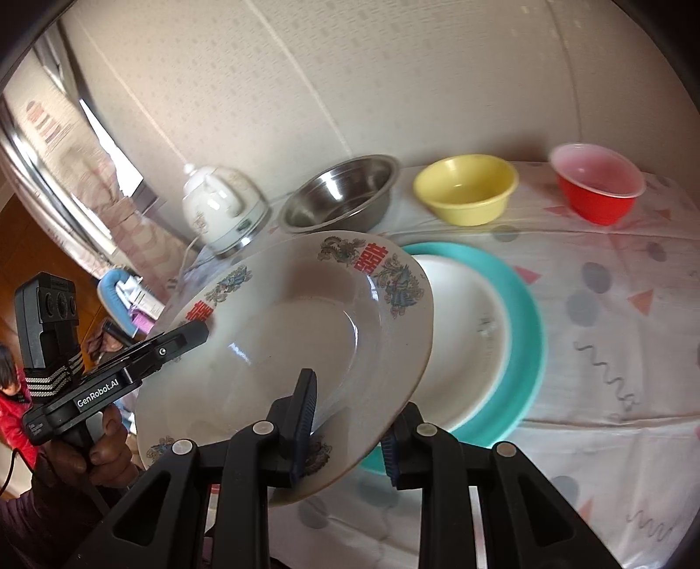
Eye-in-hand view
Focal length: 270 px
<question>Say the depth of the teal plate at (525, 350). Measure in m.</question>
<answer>~0.156 m.</answer>
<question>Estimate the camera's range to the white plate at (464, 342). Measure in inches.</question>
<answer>~6.7 in.</answer>
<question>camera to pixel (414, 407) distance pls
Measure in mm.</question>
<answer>~91 mm.</answer>
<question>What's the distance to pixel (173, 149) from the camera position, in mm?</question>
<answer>~486 mm.</answer>
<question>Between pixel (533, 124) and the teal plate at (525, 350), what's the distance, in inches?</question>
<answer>~13.5 in.</answer>
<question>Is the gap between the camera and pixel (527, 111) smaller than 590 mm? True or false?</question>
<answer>True.</answer>
